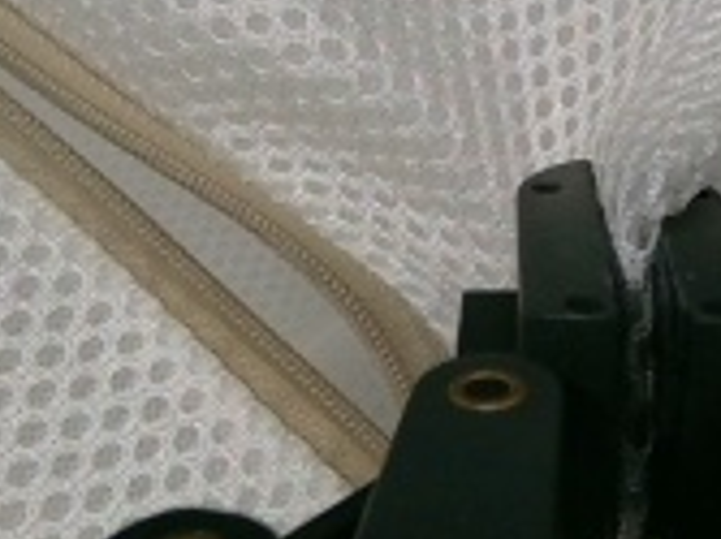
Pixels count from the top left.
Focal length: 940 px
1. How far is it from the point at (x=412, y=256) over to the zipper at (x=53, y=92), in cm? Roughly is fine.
7 centimetres
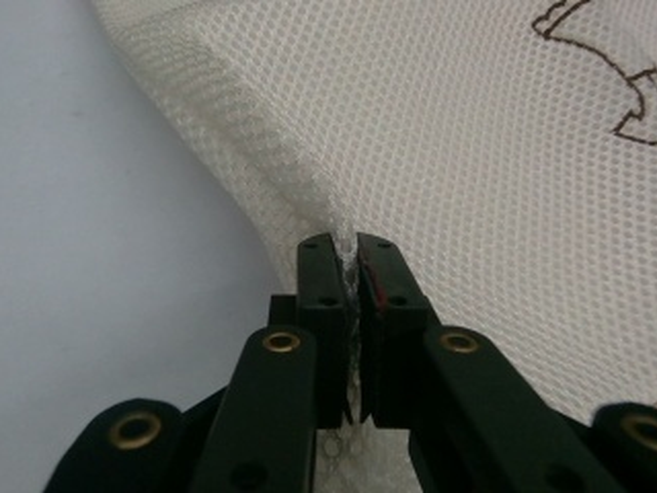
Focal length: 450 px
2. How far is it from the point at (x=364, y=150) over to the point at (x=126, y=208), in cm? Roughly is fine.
9 centimetres
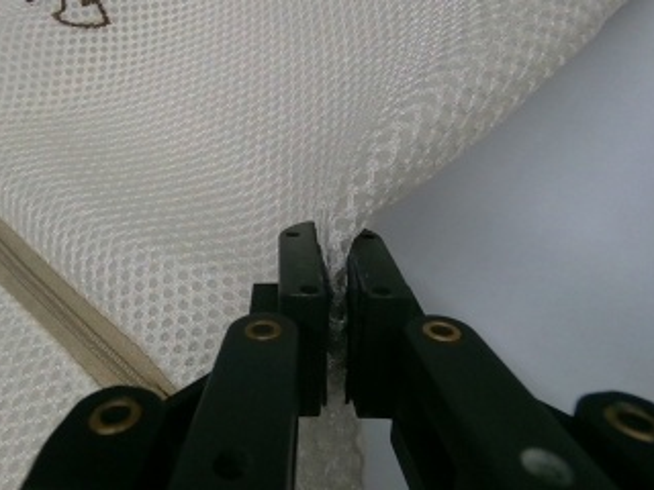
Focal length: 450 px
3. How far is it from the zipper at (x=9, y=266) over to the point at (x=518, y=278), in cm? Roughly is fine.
18 centimetres
